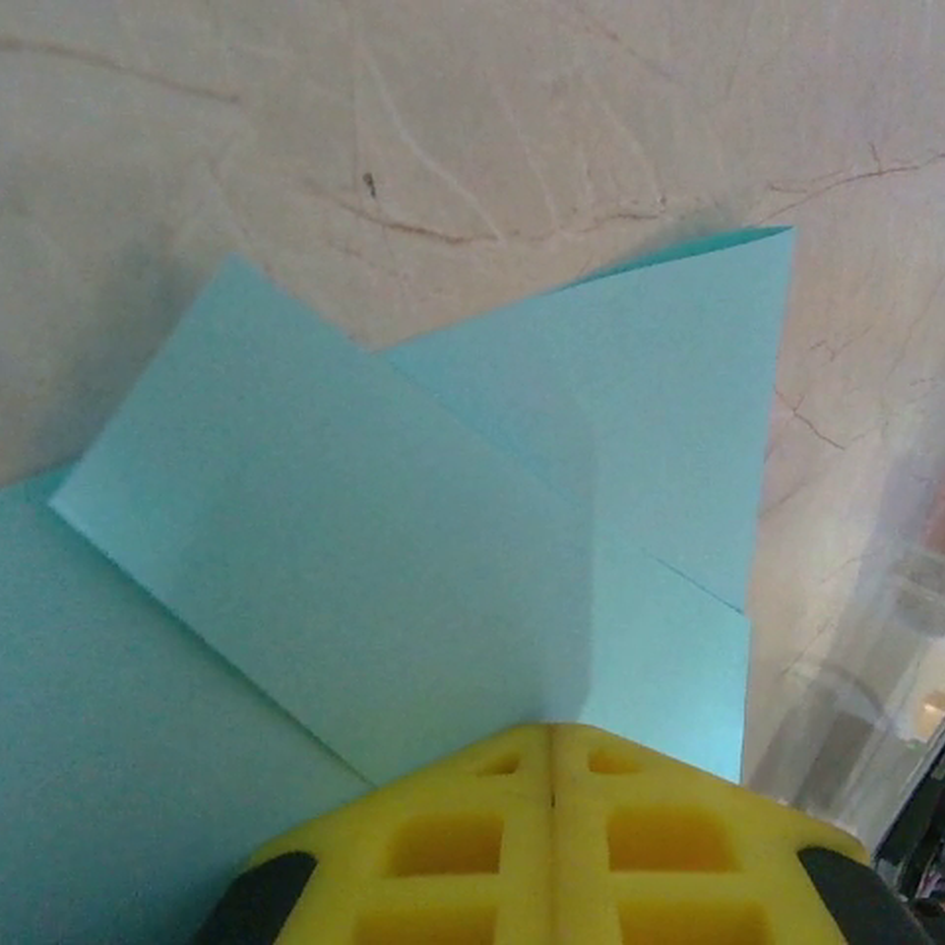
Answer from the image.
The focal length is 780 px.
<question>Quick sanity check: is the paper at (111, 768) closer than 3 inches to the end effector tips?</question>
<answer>yes</answer>
